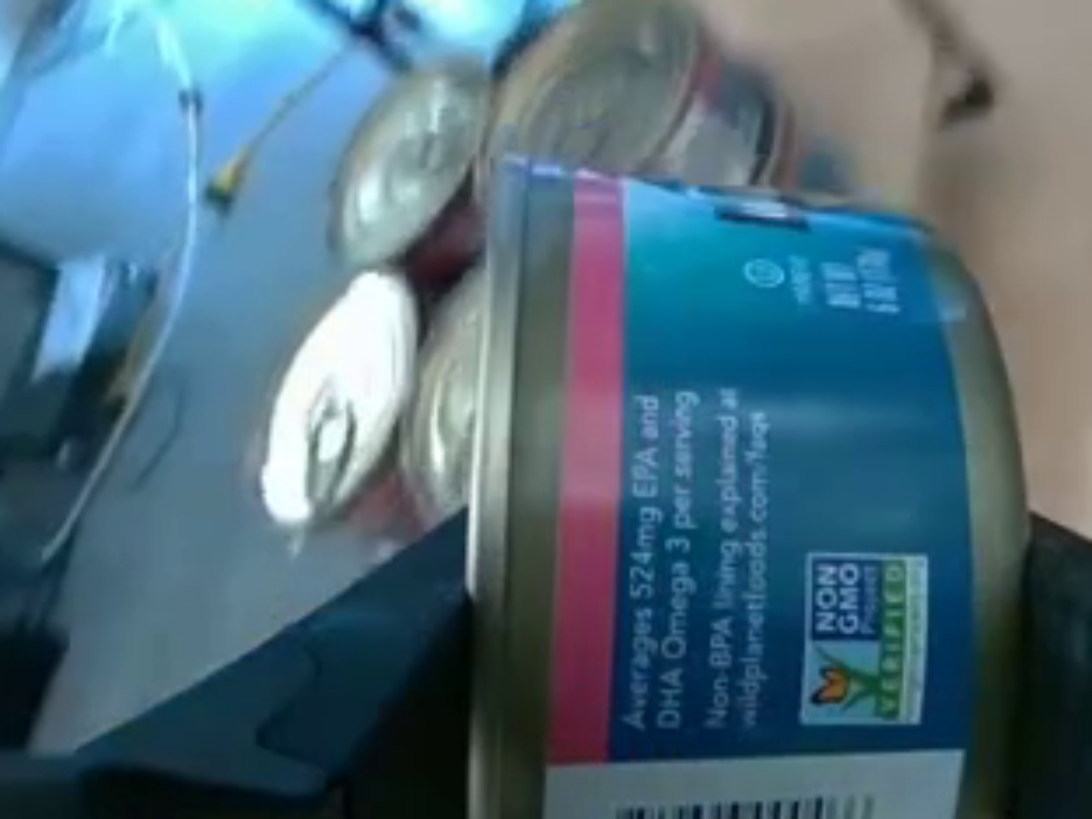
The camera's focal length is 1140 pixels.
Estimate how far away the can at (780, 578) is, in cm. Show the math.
Physical size ≈ 4.2 cm
Edge pixels: (472, 561), (1017, 592)
Apparent size = √((1017 - 472)² + (592 - 561)²) = 546 px
Depth = focal length · physical size / apparent size = 1140 · 4.2 / 546 = 8.8 cm
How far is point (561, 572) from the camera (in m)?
0.08
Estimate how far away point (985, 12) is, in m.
0.42
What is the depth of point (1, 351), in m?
3.01
